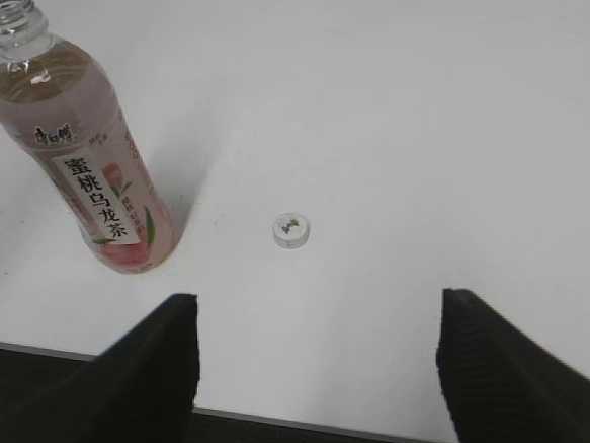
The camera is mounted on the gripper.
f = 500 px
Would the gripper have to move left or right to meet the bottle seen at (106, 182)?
left
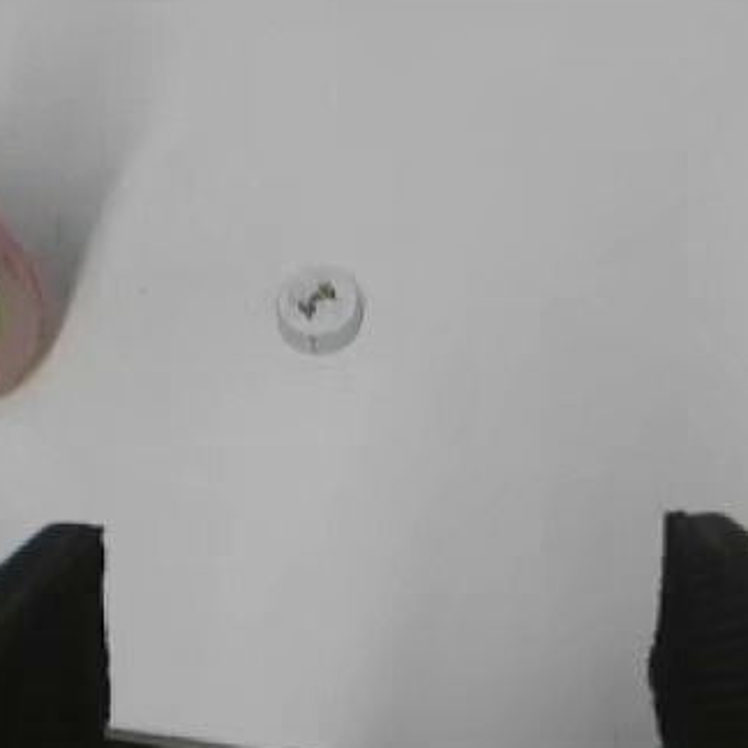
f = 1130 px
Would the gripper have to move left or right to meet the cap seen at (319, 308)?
left
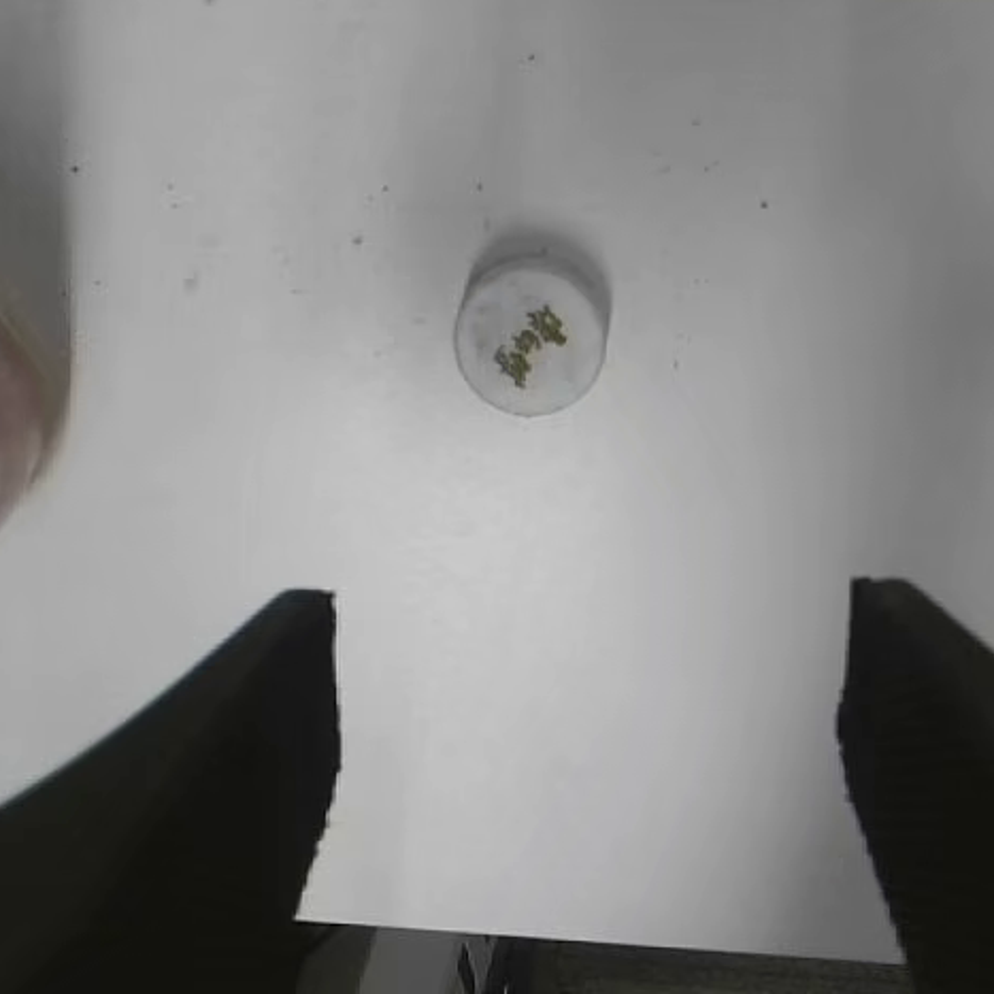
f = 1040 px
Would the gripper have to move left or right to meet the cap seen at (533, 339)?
left
